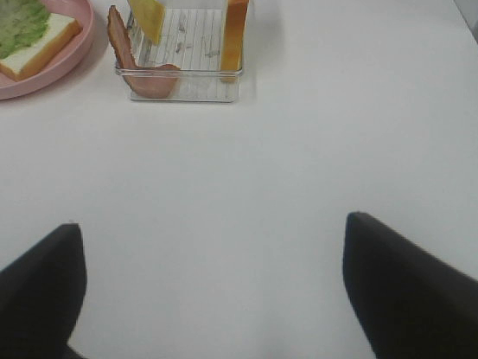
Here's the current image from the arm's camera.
**How far is the bread slice near <26, 62> from where the fingertips are?**
42.7 centimetres

